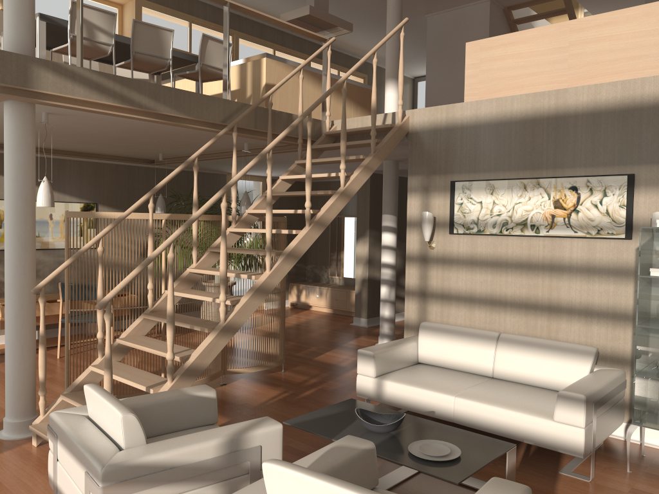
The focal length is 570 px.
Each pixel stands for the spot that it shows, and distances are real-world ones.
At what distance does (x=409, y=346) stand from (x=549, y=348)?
3.76ft

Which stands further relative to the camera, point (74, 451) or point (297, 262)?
point (297, 262)

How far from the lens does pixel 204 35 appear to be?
19.1 ft

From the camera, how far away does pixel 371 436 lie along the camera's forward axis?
3.46 meters

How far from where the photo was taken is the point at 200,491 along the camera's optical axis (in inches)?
102

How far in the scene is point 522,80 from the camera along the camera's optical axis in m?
4.99

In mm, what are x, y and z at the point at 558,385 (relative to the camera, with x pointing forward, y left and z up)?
(4138, -1659, -1006)

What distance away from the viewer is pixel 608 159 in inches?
172

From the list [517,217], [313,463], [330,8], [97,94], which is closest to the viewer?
[313,463]

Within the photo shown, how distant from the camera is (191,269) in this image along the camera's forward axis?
4.76 m

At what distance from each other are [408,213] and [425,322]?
3.73 feet

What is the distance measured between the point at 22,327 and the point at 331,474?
2.84m

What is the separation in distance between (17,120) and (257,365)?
3463 millimetres

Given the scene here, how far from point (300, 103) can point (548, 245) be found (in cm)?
275

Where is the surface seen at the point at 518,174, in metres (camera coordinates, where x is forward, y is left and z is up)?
(4.83, -1.60, 0.61)

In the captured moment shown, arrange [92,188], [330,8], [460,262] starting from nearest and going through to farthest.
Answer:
[460,262]
[92,188]
[330,8]

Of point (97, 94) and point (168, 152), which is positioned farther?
point (168, 152)

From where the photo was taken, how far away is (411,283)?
5.56 metres

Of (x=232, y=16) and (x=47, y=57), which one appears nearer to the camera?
(x=47, y=57)

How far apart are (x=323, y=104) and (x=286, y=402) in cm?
319

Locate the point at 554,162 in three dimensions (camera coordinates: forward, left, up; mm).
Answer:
(4629, -1824, 686)

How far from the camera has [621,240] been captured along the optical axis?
431 cm

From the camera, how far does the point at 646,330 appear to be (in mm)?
3862
